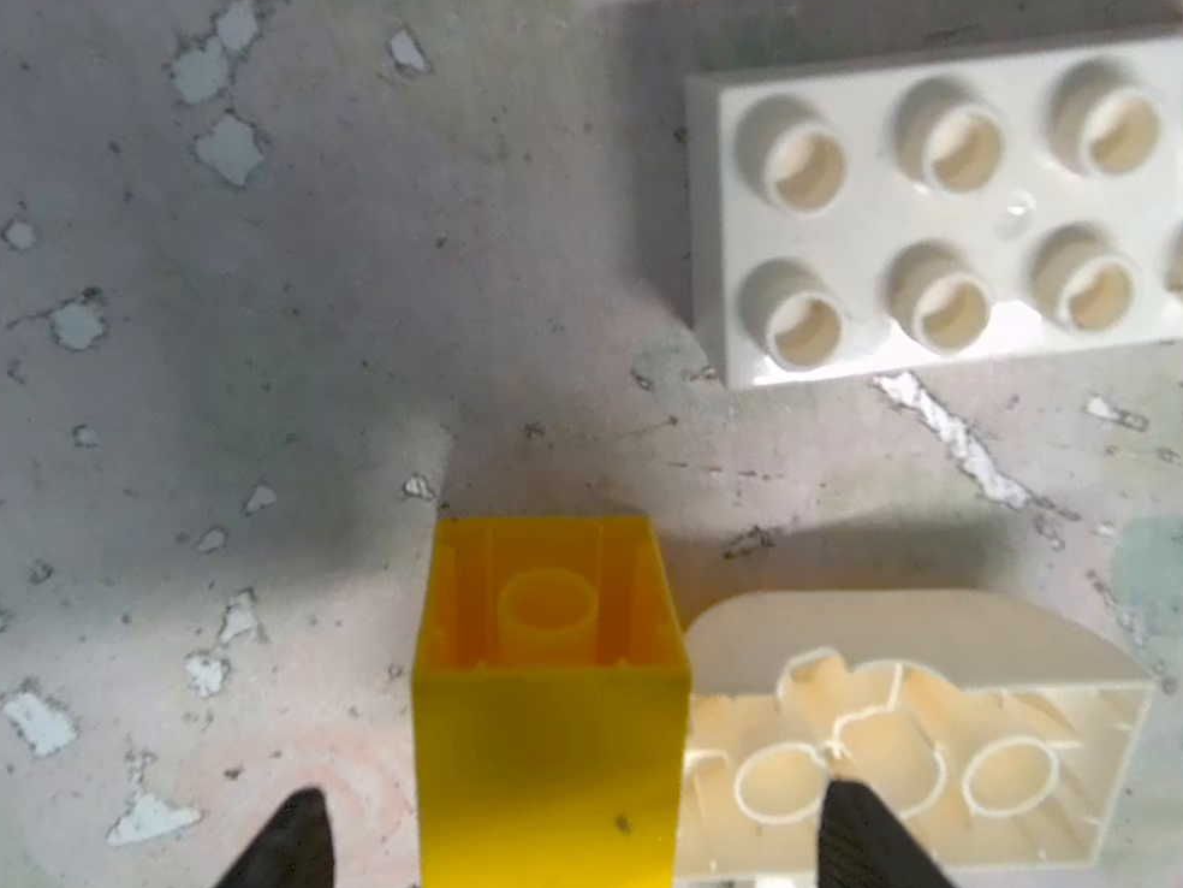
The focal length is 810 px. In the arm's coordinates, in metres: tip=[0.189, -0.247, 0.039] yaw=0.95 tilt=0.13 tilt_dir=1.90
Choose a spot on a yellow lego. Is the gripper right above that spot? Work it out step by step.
Yellow lego: pixel (551, 675)
Where the gripper would land: (570, 808)
Offset right in the image ~ -0.002 m
Offset up in the image ~ 0.017 m
Image right, in the arm's axes = (cos(yaw), sin(yaw)) = (cos(0.95), sin(0.95)) = (0.582, 0.813)
Image up, in the arm's axes = (-sin(yaw), cos(yaw)) = (-0.813, 0.582)
Move = offset right * image right + offset up * image up = -0.002 * (0.582, 0.813) + 0.017 * (-0.813, 0.582) = (-0.015, 0.008) m
Goal = tip + move = (0.189, -0.247) + (-0.015, 0.008) = (0.174, -0.239) m
Distance to move = sqrt((-0.015)**2 + 0.008**2) = 0.017 m
Lined up (within 0.02 m)? 0.017 < 0.02, so yes
